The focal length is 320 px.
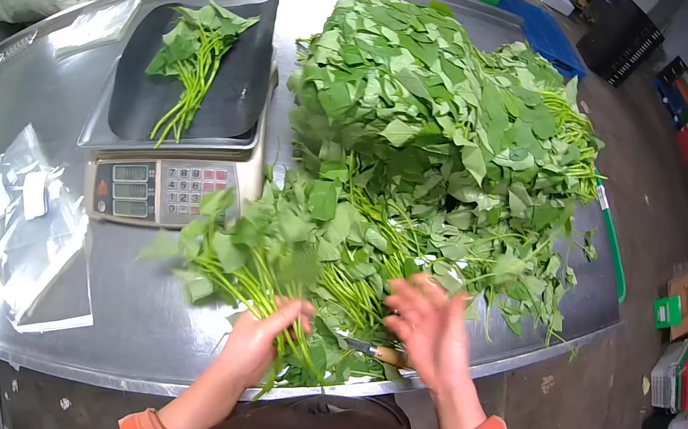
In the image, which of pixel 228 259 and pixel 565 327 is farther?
pixel 565 327

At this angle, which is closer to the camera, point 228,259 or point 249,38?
point 228,259

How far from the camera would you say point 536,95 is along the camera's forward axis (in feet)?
1.588

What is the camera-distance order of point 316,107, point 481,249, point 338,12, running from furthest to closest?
point 481,249 > point 338,12 > point 316,107

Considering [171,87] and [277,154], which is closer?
[171,87]

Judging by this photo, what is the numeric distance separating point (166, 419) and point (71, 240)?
16.07 inches

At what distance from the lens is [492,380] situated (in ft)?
4.115

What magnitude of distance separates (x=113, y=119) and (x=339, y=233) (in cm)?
41.8

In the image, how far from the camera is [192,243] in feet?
1.300

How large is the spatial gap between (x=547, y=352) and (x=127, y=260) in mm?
784

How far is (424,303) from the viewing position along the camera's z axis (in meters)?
0.385

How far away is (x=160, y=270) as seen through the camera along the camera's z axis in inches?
17.97

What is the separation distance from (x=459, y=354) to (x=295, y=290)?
0.204m

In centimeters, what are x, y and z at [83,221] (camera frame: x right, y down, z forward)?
(-48.6, 0.4, 45.8)

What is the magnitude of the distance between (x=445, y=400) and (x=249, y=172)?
42.0cm

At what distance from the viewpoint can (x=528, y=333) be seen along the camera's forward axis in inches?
21.04

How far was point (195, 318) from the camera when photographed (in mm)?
449

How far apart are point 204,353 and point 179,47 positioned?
51.3cm

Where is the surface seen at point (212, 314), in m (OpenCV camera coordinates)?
(-0.206, 0.156, 0.457)

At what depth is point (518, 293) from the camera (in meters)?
0.546

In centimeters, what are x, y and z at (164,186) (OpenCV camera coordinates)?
(-28.6, -4.9, 45.9)

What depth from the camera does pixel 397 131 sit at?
1.271 ft

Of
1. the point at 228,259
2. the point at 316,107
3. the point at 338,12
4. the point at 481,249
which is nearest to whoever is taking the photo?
the point at 228,259
